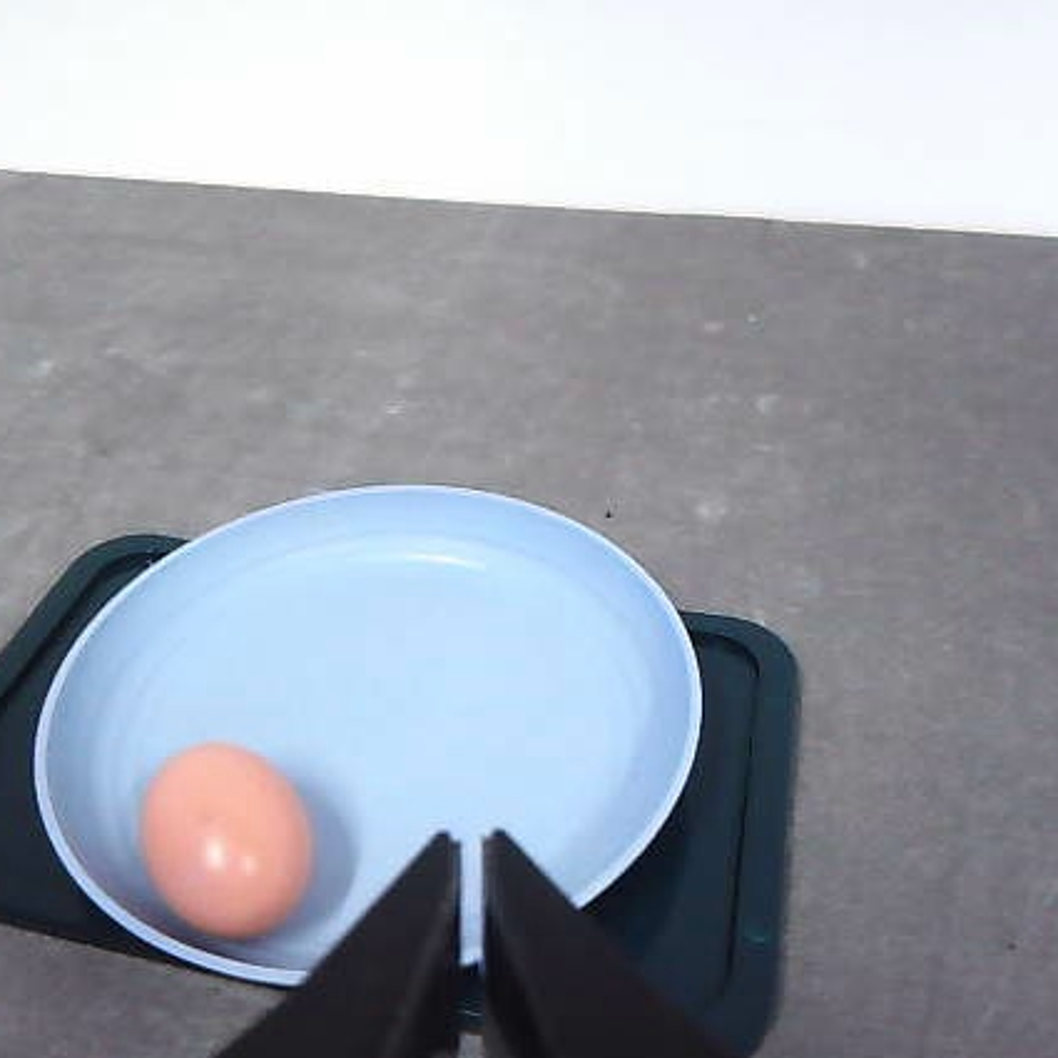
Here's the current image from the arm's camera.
Is the plate nearer the camera than the egg, or is it the reverse? The egg is closer to the camera.
Could a parallel gripper set to 60 mm close around the egg? Yes.
